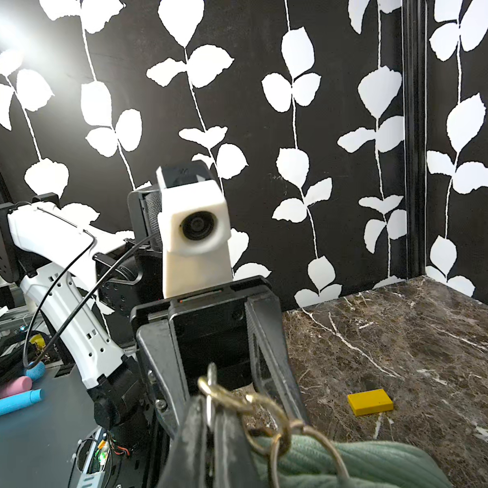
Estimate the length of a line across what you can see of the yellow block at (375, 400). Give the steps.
Real size ≈ 6.4 cm
Edges: (350, 406), (390, 398)
Apparent size = √((390 - 350)² + (406 - 398)²) = 41 px
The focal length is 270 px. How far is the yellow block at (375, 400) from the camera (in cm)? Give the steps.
Distance from the camera = focal length × real size / apparent size = 270 × 6.4 / 41 = 42.1 cm
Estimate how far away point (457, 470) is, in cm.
34.5
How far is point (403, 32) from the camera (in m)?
0.616
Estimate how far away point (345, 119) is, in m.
0.663
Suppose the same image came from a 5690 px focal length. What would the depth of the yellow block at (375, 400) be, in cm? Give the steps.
Distance from the camera = focal length × real size / apparent size = 5690 × 6.4 / 41 = 888.2 cm
